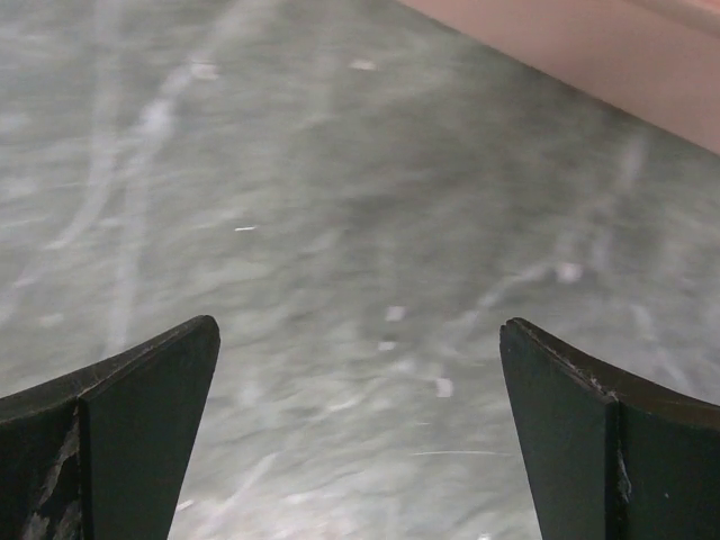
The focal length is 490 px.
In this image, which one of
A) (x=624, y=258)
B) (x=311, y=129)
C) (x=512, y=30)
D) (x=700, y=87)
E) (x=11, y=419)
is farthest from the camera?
(x=311, y=129)

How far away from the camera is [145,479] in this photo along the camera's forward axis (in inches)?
4.14

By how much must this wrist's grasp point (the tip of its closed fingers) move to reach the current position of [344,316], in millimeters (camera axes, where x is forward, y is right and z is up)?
(73, -7, -3)

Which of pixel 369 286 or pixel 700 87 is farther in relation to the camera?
pixel 369 286

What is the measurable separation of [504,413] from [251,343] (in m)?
0.118

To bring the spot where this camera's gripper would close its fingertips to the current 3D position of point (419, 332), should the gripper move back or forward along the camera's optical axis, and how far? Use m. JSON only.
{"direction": "forward", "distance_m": 0.069}

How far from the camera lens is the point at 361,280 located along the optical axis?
223mm

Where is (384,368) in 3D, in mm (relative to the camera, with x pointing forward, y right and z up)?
(219, 11, -44)

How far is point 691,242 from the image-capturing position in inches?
8.17

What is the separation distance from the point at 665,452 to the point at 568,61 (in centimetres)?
17.0

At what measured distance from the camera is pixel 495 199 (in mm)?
219

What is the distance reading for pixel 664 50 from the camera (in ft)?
0.479

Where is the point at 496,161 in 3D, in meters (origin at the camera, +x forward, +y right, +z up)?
(0.220, 0.062, 0.050)

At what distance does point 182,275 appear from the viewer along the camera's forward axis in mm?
233

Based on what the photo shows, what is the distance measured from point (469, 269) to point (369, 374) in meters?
0.065

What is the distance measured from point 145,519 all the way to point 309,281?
0.132 metres

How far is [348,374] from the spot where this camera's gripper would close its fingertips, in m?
0.077

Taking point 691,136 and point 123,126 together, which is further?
point 123,126

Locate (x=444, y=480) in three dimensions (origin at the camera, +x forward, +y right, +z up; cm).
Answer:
(21.2, 3.7, -9.2)

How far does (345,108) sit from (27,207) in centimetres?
16.5

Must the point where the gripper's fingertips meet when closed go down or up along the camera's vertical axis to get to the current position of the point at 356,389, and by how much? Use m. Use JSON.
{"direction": "down", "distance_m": 0.036}

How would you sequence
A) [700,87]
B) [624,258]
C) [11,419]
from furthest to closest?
[624,258] > [700,87] > [11,419]

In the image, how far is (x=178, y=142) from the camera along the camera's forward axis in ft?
0.783

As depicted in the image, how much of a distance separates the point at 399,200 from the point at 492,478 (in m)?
0.129

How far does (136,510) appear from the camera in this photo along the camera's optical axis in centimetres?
10.1

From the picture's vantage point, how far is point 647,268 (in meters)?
0.209

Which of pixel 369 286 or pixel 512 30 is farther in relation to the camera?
pixel 369 286
